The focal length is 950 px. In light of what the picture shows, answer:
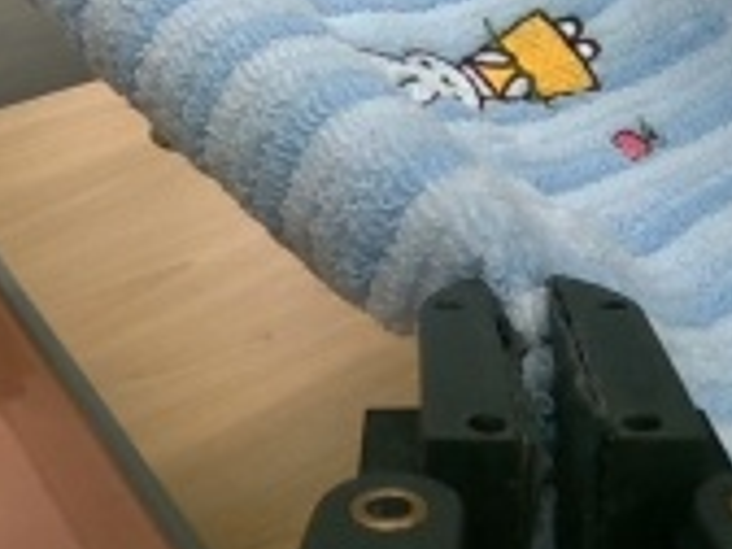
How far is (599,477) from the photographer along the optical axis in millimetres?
77

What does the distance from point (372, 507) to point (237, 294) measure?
0.358 metres

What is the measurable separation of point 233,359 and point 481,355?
31.0 cm

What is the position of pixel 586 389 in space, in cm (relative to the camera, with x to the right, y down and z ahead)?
(2.0, 1.0, 8.3)

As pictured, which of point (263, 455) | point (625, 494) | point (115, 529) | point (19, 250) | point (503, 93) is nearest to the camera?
point (625, 494)

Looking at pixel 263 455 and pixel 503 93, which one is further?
pixel 263 455

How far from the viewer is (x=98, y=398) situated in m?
0.252

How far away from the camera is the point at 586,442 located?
81mm

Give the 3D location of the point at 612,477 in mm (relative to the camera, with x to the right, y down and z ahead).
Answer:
(20, 17, 76)

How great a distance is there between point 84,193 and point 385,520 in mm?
442

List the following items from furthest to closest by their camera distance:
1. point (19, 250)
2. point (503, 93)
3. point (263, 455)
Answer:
point (19, 250), point (263, 455), point (503, 93)

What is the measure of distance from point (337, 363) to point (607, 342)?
303mm

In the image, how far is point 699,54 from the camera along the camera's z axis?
19.6 cm

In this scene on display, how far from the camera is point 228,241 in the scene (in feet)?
1.489

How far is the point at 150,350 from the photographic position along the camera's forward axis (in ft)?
1.295

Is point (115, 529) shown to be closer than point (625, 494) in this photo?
No

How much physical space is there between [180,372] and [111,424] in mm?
140

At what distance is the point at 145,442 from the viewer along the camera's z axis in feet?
1.166

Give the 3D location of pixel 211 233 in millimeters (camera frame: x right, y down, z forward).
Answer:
(-73, -19, 458)

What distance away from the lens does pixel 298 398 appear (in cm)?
37.3

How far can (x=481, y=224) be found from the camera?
107mm

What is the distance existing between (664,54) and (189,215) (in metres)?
0.312
